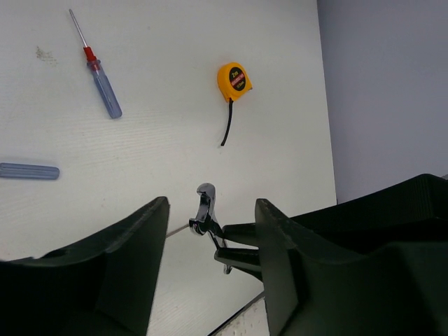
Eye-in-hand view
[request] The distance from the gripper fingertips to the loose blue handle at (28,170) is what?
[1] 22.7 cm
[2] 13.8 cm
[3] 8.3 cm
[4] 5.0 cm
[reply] 1
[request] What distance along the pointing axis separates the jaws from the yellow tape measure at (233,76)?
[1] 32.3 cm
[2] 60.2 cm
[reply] 1
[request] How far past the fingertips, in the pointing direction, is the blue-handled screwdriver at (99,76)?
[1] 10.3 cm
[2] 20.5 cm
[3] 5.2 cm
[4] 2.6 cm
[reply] 2
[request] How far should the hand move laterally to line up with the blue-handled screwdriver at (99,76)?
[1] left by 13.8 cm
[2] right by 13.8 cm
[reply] 1
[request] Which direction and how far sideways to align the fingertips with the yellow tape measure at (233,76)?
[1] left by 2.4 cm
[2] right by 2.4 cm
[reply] 2
